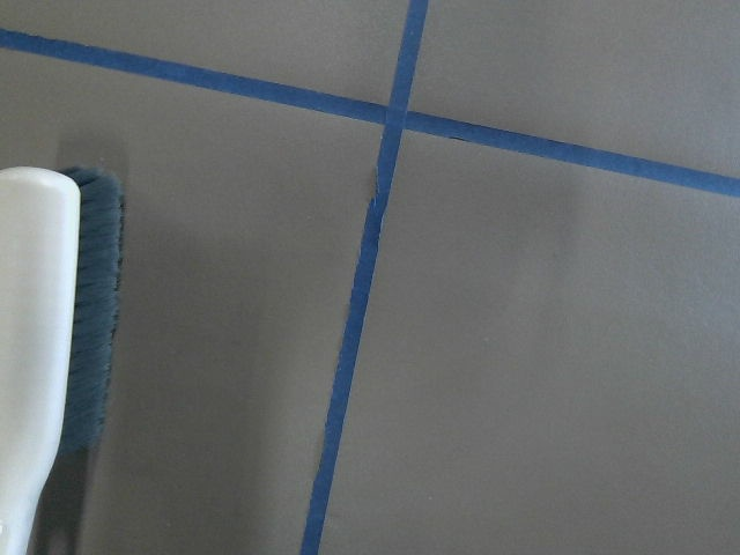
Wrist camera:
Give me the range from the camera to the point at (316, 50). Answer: 290 mm.
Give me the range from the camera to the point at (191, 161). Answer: 292 mm.
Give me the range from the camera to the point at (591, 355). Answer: 304 mm.
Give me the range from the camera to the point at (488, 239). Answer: 299 mm.
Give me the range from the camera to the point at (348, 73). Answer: 291 mm.
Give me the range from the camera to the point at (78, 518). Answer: 302 mm.
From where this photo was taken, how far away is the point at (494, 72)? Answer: 293 mm.
